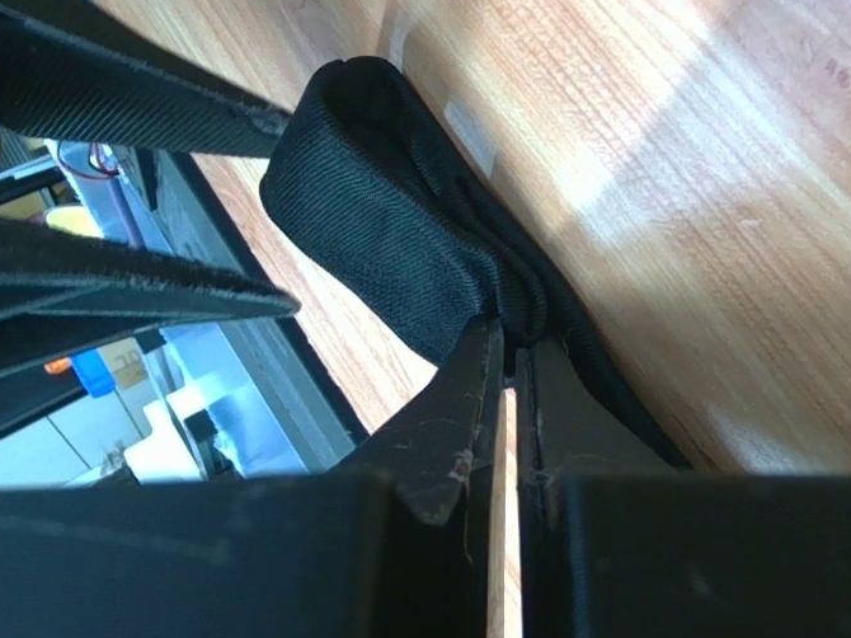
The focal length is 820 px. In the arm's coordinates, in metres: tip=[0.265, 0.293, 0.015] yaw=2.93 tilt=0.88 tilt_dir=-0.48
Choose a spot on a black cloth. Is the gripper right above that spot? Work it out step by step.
Black cloth: at (375, 196)
Where the gripper would land: (543, 324)
Offset right in the picture: about -0.027 m
Offset up in the picture: about 0.022 m
Picture right, in the arm's axes = (cos(yaw), sin(yaw)) = (cos(2.93), sin(2.93)) = (-0.978, 0.210)
Picture up, in the arm's axes = (-sin(yaw), cos(yaw)) = (-0.210, -0.978)
Move = offset right * picture right + offset up * picture up = -0.027 * (-0.978, 0.210) + 0.022 * (-0.210, -0.978) = (0.022, -0.027) m
New position = tip + move = (0.265, 0.293) + (0.022, -0.027) = (0.287, 0.266) m
Distance to move = sqrt(0.022^2 + (-0.027)^2) = 0.035 m
Lined up (within 0.02 m)? 0.035 >= 0.02, so no
